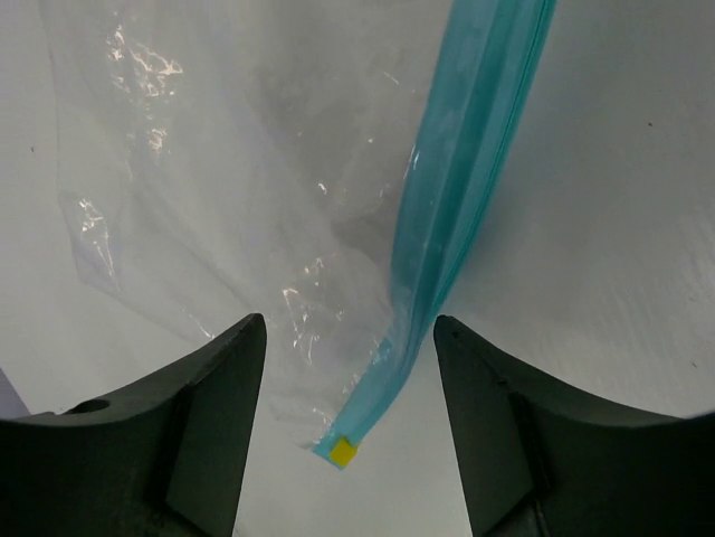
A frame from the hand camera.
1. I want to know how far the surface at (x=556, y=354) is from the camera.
150 millimetres.
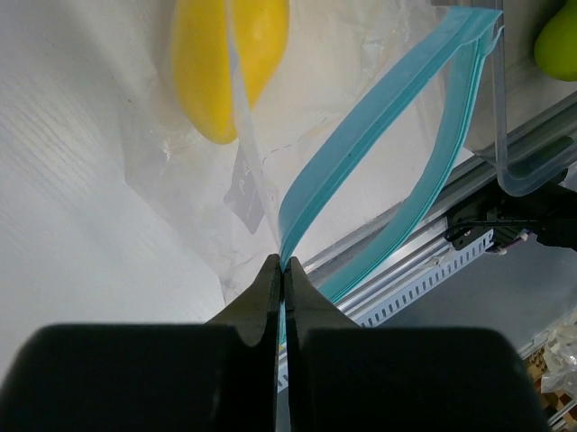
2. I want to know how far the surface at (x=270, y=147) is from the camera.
293 millimetres.
